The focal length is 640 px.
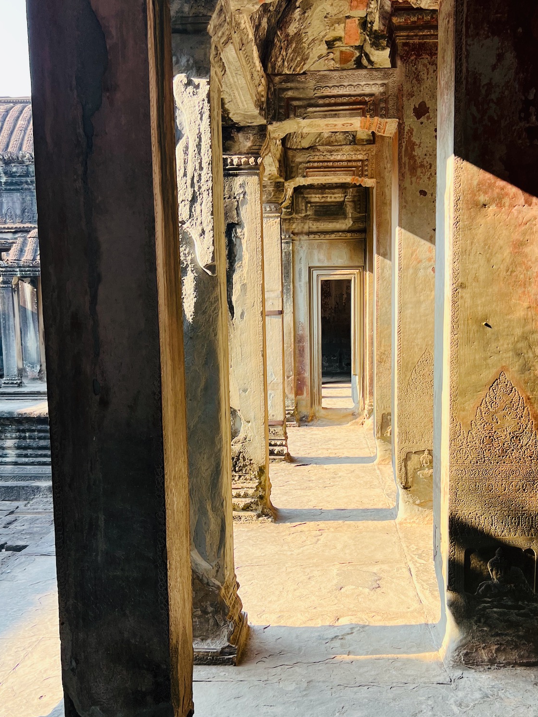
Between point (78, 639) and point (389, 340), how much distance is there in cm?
633

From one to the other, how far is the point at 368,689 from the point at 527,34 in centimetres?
305

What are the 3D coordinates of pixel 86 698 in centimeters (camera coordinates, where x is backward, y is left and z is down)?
(-208, 60, 112)

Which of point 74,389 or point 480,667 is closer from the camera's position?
point 74,389

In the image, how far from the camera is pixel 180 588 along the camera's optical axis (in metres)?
2.21

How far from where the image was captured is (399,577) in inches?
172

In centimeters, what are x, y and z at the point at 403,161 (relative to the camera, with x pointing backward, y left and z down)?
(-567, -117, -171)

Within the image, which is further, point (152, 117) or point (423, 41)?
point (423, 41)

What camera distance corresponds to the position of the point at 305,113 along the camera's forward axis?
622 cm

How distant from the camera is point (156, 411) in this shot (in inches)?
79.3

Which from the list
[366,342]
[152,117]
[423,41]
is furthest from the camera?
[366,342]

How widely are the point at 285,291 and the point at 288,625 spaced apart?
32.3 feet

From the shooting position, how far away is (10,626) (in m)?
3.92

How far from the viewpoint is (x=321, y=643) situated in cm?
343

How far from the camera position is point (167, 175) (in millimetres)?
2181

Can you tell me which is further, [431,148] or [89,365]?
[431,148]

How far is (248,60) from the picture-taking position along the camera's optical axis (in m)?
4.69

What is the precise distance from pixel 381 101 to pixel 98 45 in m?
4.45

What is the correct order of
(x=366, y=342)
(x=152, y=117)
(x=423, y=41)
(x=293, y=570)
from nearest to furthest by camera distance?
(x=152, y=117)
(x=293, y=570)
(x=423, y=41)
(x=366, y=342)

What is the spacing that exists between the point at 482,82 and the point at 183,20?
4.88 ft

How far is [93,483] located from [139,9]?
4.69 ft

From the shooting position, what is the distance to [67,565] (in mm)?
2084

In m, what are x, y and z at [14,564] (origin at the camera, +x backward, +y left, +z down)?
(-5.19, 2.07, 1.68)
